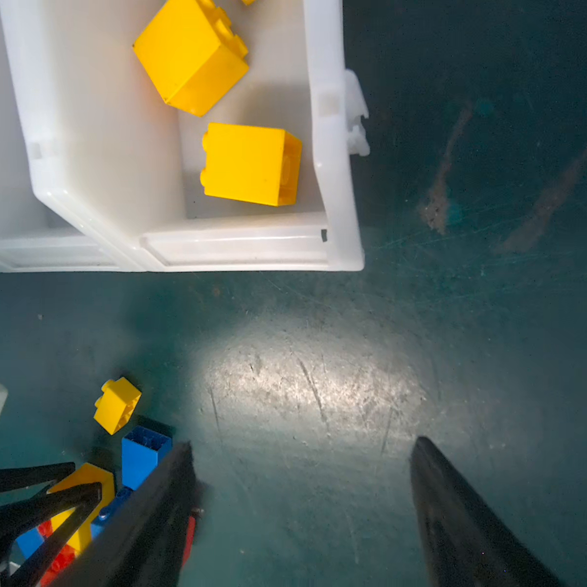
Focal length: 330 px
If the two objects switched spots, which would shift right in the camera's view, the yellow lego @ (251,168) or the blue brick @ (147,445)? the blue brick
Suppose someone stood far beyond both objects, looking straight back toward the camera. Which would be nearer to them, the yellow brick @ (114,404) or the yellow lego @ (251,168)? the yellow brick
In standard pixel coordinates, does the blue brick @ (147,445) have a smaller x-coordinate than the yellow lego @ (251,168)? yes
If a flash went off at the camera, which object would its light reach last, the yellow lego @ (251,168) or the yellow brick @ (114,404)? the yellow brick
